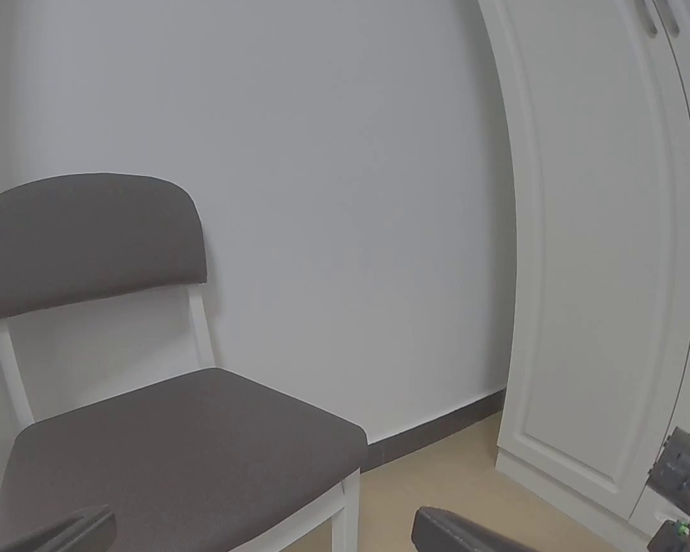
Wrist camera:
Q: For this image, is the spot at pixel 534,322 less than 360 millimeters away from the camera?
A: nope
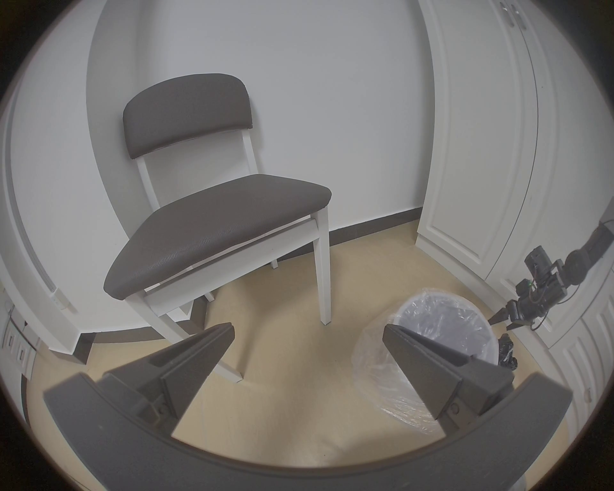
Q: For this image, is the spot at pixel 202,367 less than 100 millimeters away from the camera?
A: yep
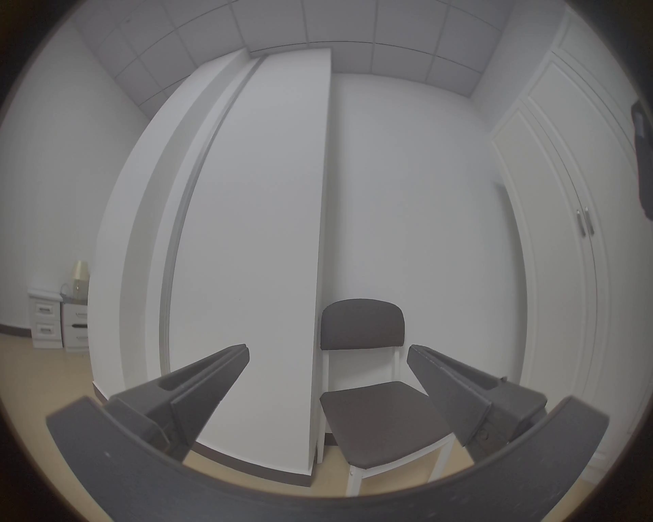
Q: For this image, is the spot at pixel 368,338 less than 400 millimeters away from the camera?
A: nope
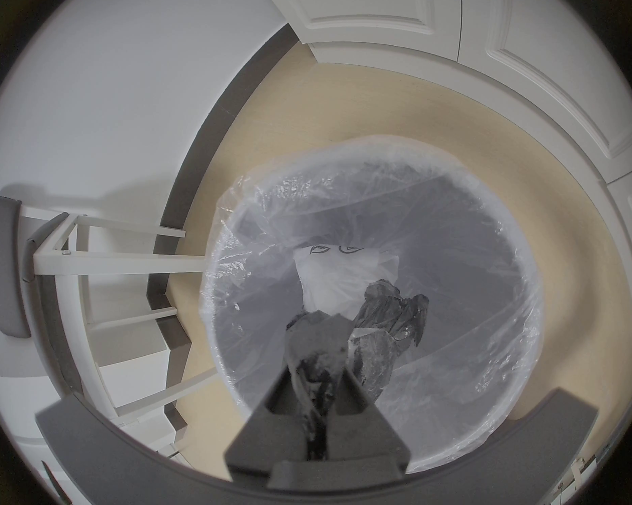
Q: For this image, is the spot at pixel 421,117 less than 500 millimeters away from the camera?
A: yep
